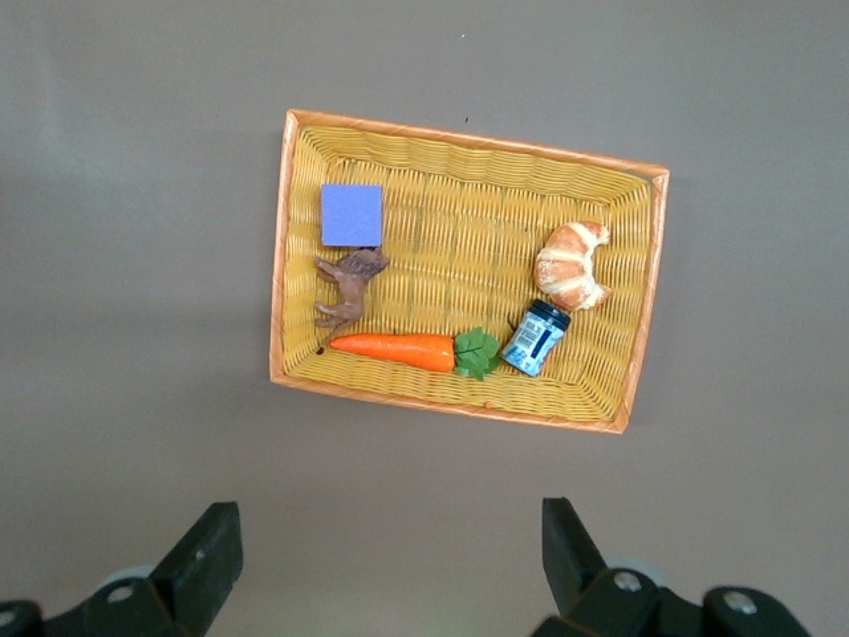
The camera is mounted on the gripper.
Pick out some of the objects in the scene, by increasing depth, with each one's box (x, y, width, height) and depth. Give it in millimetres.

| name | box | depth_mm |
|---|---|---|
| blue square block | [321, 184, 61, 63] | 518 |
| croissant | [535, 222, 78, 89] | 547 |
| blue jar | [500, 300, 70, 77] | 558 |
| orange toy carrot | [329, 328, 170, 52] | 571 |
| yellow wicker basket | [269, 110, 400, 323] | 582 |

